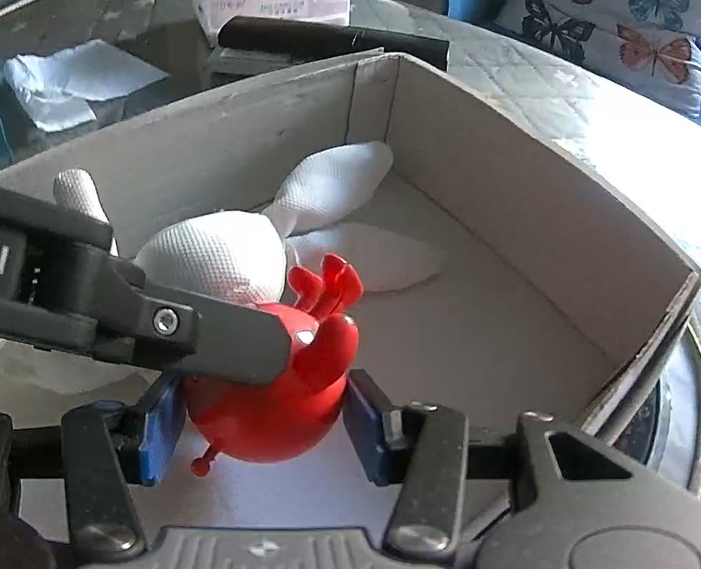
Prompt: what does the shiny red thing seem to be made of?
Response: smooth plastic or rubber

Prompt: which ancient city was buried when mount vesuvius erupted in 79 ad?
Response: pompeii

Prompt: Does the camera see the red toy near <275, 388> from a shorter distance than the box near <536, 159>? Return a boolean.
Response: true

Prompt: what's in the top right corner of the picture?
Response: it's some pale fabric with butterflies printed on it.

Prompt: How far away from the viewer does the spot at pixel <339, 440> sit?
Response: Close to 0.19 m.

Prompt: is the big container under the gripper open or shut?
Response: it's open at the top.

